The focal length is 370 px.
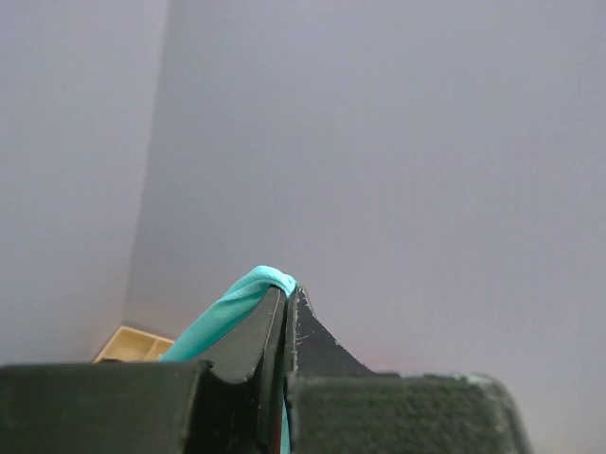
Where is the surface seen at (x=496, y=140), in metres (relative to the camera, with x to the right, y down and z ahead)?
(0.269, -0.129, 0.526)

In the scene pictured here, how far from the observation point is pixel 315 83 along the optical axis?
511mm

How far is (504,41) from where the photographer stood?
0.470 m

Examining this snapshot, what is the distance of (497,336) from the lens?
26.87 inches

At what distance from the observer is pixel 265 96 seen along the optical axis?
524 millimetres

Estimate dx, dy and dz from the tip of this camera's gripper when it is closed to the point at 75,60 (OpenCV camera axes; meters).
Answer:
(-0.219, -0.189, 0.205)

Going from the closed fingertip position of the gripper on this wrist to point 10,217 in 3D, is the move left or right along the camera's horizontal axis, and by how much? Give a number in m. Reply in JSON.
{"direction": "left", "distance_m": 0.276}

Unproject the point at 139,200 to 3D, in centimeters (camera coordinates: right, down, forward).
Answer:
(-28.6, -4.9, 61.9)

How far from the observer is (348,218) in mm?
602

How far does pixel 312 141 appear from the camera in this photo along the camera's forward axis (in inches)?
21.58

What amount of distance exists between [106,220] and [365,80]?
42.1 centimetres

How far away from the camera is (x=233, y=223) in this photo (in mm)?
624

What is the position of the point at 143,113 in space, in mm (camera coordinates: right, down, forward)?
(-236, -167, 521)

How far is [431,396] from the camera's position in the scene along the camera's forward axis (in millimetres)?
32

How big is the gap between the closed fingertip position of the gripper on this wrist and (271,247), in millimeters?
495

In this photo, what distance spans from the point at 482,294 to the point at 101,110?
0.641 m

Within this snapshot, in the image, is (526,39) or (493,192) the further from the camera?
(493,192)

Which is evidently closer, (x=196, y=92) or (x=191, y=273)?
(x=196, y=92)

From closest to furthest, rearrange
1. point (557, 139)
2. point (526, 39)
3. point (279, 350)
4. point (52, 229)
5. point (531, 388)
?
1. point (279, 350)
2. point (52, 229)
3. point (526, 39)
4. point (557, 139)
5. point (531, 388)

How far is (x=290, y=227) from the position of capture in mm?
618

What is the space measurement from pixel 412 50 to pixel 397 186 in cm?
19.1

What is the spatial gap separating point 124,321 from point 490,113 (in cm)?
76.1

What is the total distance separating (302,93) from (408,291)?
38.2cm

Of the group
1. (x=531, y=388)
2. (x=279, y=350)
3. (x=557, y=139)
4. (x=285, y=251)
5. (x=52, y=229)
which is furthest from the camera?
(x=531, y=388)

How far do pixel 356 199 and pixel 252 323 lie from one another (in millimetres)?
501

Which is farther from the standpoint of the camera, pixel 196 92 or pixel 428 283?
pixel 428 283

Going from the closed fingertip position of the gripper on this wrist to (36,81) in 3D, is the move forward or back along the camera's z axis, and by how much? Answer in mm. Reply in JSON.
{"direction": "forward", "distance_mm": 171}
